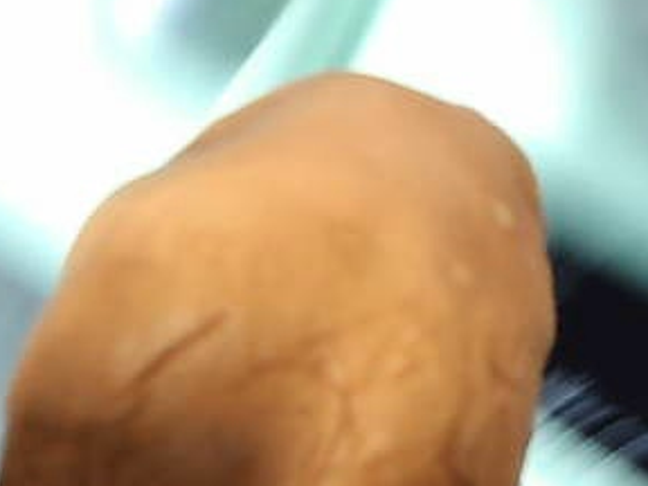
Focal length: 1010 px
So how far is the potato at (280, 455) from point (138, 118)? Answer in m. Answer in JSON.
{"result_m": 0.165}
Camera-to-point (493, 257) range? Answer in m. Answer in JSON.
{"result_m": 0.089}
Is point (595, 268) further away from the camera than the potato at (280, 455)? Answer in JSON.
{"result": true}
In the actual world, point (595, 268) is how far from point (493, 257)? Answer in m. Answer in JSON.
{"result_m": 0.164}
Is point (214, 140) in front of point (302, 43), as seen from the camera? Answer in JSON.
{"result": true}
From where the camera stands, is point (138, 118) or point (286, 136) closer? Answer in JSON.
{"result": "point (286, 136)"}
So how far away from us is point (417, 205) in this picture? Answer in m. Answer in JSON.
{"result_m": 0.086}
